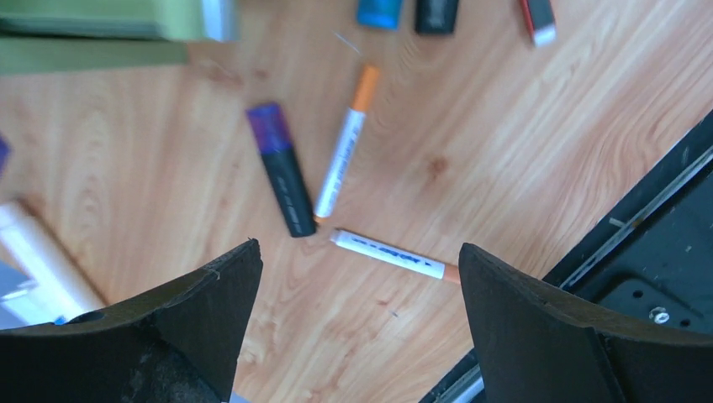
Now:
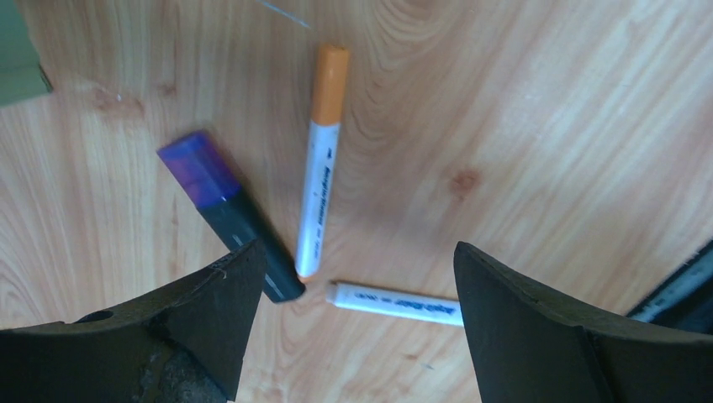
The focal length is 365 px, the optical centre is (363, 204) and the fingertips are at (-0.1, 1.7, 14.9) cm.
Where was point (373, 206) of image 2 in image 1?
[375, 174]
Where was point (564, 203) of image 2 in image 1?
[500, 190]
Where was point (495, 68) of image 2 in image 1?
[464, 94]
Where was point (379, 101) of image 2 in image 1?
[392, 103]
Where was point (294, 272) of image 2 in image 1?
[312, 214]
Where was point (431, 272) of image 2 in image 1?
[407, 231]
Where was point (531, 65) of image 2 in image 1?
[485, 97]
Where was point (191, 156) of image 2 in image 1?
[266, 117]
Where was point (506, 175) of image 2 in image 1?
[465, 164]
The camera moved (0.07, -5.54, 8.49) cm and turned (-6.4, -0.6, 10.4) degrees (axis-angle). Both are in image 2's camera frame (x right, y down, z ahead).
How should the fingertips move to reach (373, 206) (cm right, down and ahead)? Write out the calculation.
Same point in image 1: (375, 174)
Lens distortion: small
With the camera's turn undone = (375, 174) rotated by (6.4, 0.6, -10.4) degrees = (370, 131)
Disparity in y = 131 - 206 = -75 px
Pixels from centre = 131 - 204 = -73 px
Depth = (focal length * move down - pixels from centre * move ahead) / disparity = (365 * (-5.54) - (-73) * 8.49) / (-75) = (-2022.1 - (-619.77)) / (-75) = -1402.33 / (-75) = 18.7 cm
Right of the camera = (x - centre x) * depth / focal length = (373 - 363) * 18.7 / 365 = 0.5 cm
Down from the camera = (y - centre y) * depth / focal length = (206 - 204) * 18.7 / 365 = 0.1 cm
Offset = (right, down, depth) - fingertips = (0.5, 0.1, 18.7) - (-0.1, 1.7, 14.9) = (0.6, -1.6, 3.8) cm
Is that point where the fingertips would close? no
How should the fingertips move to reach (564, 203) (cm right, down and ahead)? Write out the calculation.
Same point in image 1: (500, 190)
Lens distortion: small
With the camera's turn undone = (500, 190) rotated by (6.4, 0.6, -10.4) degrees = (498, 123)
Disparity in y = 123 - 203 = -80 px
Pixels from centre = 123 - 204 = -81 px
Depth = (focal length * move down - pixels from centre * move ahead) / disparity = (365 * (-5.54) - (-81) * 8.49) / (-80) = (-2022.1 - (-687.69)) / (-80) = -1334.41 / (-80) = 16.7 cm
Right of the camera: about 9.4 cm
Down from the camera: about -0.1 cm
Offset = (right, down, depth) - fingertips = (9.4, -0.1, 16.7) - (-0.1, 1.7, 14.9) = (9.5, -1.8, 1.8) cm
Is that point where the fingertips would close? no
